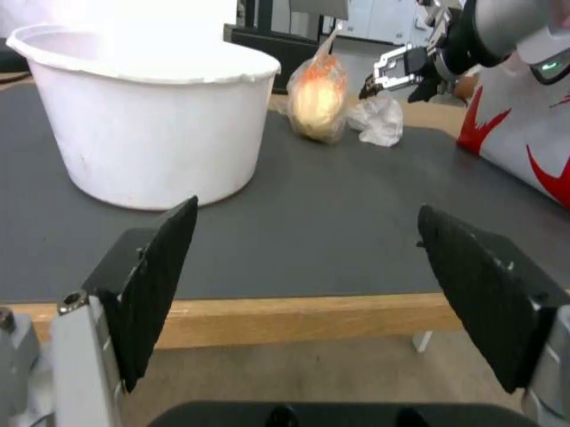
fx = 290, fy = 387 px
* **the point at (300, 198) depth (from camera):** 27.8cm
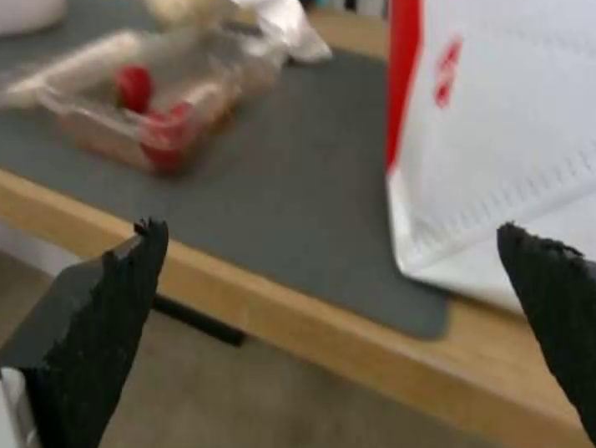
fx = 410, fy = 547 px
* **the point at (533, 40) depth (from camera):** 16.1cm
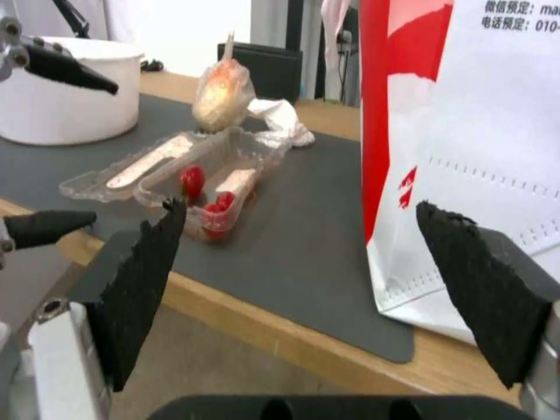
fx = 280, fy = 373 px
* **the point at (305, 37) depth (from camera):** 116.9cm
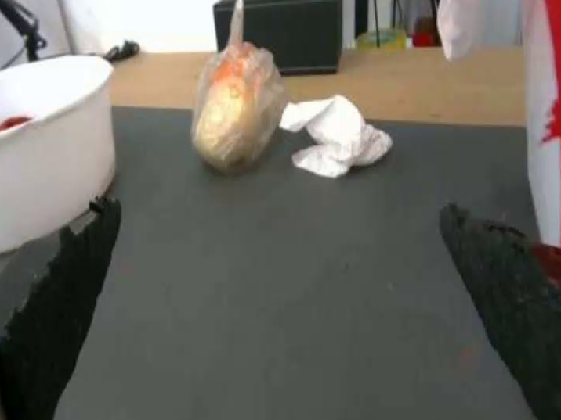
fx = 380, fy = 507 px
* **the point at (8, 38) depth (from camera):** 100.3cm
